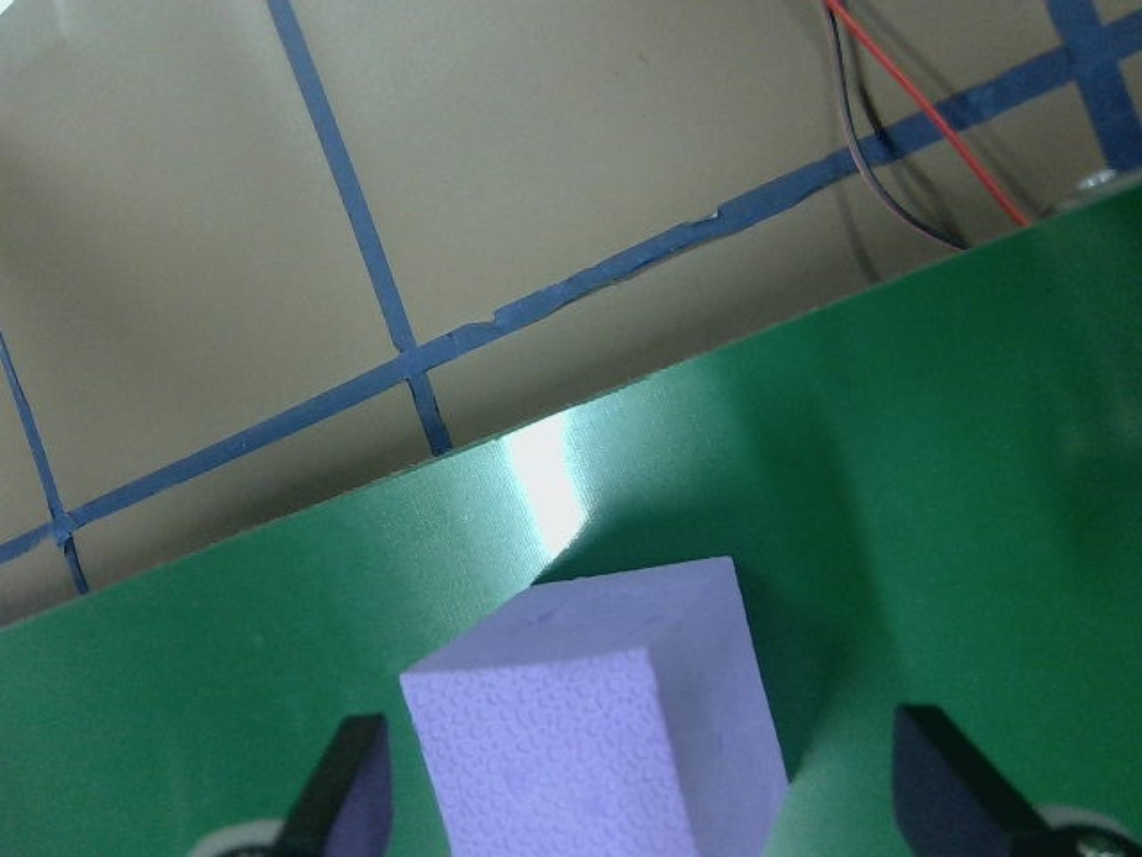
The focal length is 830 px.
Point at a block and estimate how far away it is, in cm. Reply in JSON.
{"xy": [600, 732], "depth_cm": 16.2}
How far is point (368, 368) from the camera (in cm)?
34.0
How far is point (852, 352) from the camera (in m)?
0.192
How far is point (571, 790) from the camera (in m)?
0.166
